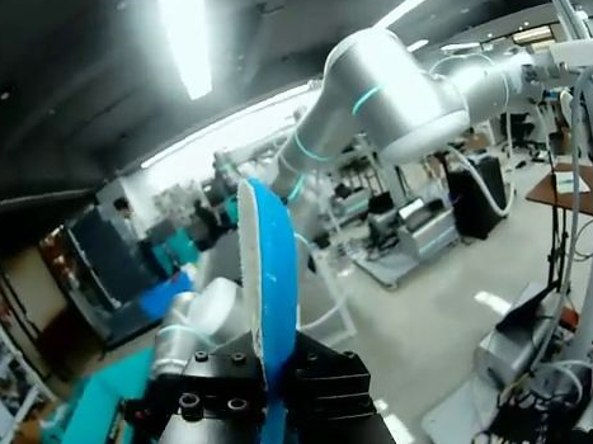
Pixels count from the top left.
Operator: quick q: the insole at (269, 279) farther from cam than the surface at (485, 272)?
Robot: No
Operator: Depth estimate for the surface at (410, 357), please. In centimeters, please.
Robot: Looks like 119.9 cm.
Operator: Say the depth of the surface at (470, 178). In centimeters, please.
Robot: Close to 166.3 cm.
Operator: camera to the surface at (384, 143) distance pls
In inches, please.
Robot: Looks like 11.9 in.
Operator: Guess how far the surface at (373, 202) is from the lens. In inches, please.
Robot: Looks like 92.2 in.
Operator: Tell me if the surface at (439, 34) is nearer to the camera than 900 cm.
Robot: Yes
